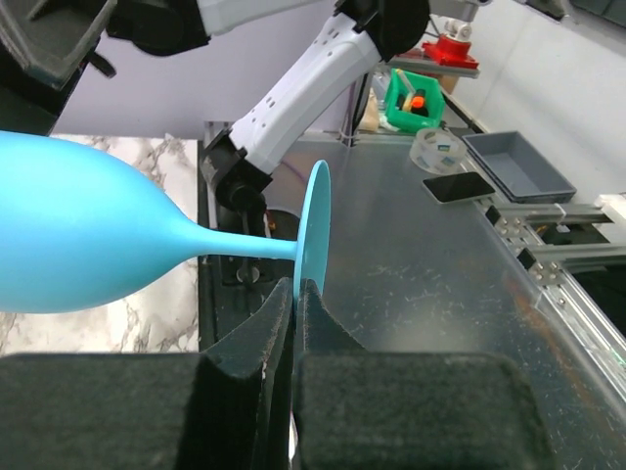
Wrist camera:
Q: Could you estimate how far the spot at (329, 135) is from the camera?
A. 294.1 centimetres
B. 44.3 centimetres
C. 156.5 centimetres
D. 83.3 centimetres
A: D. 83.3 centimetres
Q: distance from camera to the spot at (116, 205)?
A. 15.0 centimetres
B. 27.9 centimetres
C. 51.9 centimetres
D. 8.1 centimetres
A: A. 15.0 centimetres
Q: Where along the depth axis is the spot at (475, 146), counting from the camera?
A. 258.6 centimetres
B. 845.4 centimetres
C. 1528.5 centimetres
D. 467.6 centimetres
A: A. 258.6 centimetres
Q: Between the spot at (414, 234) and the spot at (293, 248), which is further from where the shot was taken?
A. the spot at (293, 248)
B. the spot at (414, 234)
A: B. the spot at (414, 234)
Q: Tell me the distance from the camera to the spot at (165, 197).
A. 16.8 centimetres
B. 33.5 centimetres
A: A. 16.8 centimetres
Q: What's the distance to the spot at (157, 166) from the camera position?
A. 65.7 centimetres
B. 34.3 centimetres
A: A. 65.7 centimetres
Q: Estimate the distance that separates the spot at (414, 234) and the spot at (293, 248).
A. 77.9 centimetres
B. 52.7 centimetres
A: B. 52.7 centimetres
